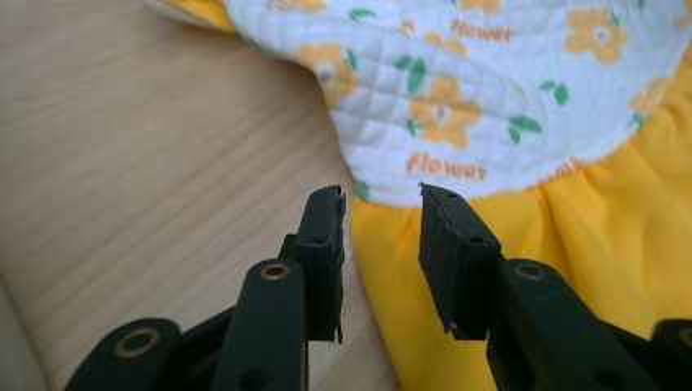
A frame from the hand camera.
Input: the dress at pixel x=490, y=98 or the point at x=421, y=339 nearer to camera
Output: the point at x=421, y=339
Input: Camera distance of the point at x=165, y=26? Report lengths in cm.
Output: around 20.2cm
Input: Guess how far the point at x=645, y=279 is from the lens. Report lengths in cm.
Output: around 13.4cm
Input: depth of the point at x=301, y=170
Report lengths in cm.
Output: around 15.9cm
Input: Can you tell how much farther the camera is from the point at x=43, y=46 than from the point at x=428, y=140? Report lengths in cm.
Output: around 4.6cm
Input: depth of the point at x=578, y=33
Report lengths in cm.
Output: around 17.6cm
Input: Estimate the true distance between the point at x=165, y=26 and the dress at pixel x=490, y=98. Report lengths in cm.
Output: around 18.2cm
